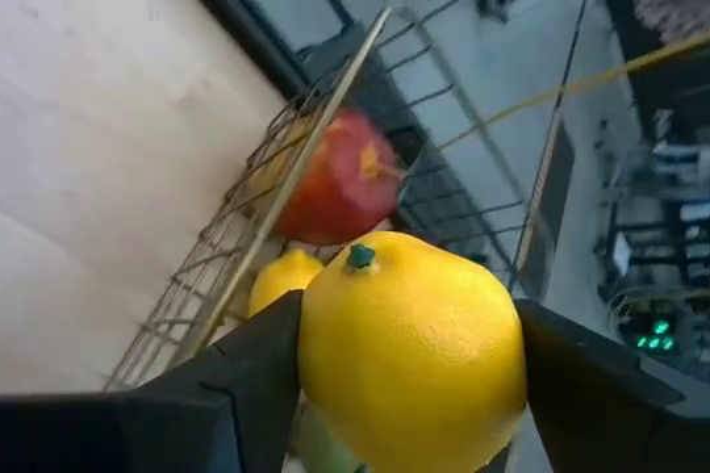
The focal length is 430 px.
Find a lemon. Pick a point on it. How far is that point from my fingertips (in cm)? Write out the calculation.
Where the fingertips would meet: at (420, 311), depth ≈ 10.9 cm
Lemon: at (291, 271), depth ≈ 24.0 cm
Ahead = object depth - fingertip depth = 24.0 - 10.9 = 13.1 cm
Right of the fingertips ≈ -6.0 cm
Down from the fingertips ≈ 0.0 cm
Total distance = √(ahead² + right² + down²) = √(13.1² + (-6.0)² + 0.0²) = 14.4 cm
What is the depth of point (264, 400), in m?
0.07
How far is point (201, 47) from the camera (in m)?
0.25
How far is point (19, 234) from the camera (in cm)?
18.6
